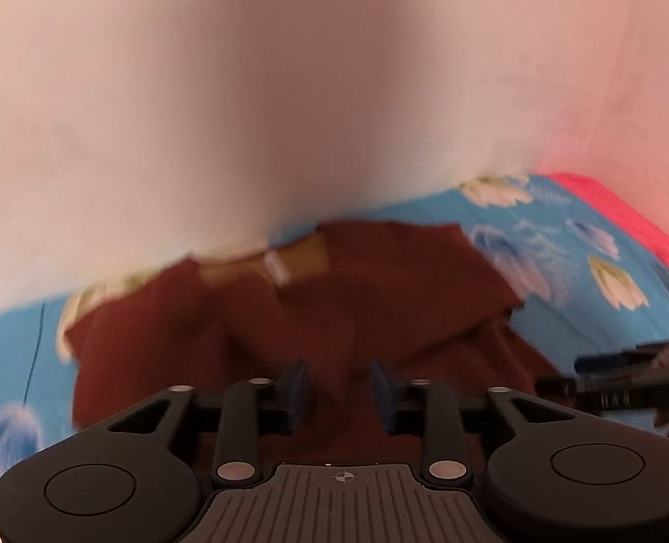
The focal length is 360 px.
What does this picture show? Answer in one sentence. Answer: A dark reddish-brown garment lies spread out on a blue floral cloth beside a pale wall, with a black gripper in the foreground.
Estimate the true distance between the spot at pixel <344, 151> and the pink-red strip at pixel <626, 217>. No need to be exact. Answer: 73 cm
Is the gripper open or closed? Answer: It is open.
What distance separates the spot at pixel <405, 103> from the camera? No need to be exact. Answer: 43 cm
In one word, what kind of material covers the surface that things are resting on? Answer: Fabric
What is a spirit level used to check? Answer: Whether a surface is level
